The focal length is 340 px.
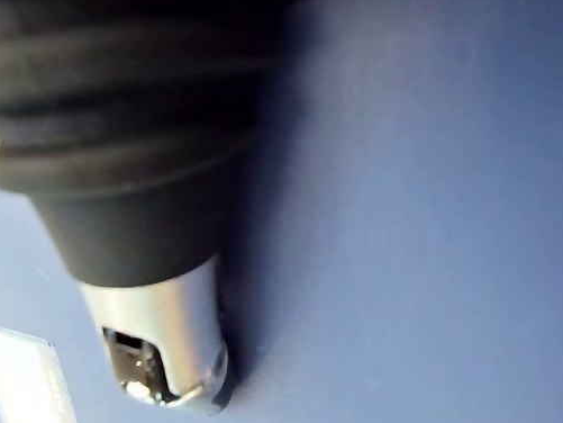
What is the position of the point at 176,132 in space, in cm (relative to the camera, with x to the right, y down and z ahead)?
(-1.9, -1.4, 6.0)

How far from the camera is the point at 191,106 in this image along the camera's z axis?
0.199 feet

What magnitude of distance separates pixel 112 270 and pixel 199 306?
0.02 metres

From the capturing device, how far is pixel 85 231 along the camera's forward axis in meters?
0.07

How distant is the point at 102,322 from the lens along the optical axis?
0.09 m

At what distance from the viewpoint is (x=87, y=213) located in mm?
67

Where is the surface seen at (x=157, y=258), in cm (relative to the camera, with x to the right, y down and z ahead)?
(-2.8, 1.1, 7.6)

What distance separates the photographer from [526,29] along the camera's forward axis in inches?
3.05

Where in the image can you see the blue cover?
(463,261)

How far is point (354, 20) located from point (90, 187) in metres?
0.07

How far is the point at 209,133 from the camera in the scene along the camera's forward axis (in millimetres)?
64

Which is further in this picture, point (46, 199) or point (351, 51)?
point (351, 51)

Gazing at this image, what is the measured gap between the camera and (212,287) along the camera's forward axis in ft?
0.30

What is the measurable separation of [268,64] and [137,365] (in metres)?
0.09

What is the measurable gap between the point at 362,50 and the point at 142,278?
79 mm

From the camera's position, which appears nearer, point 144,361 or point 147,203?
point 147,203

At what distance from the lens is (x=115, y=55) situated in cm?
5.2

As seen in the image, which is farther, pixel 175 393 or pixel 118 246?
pixel 175 393
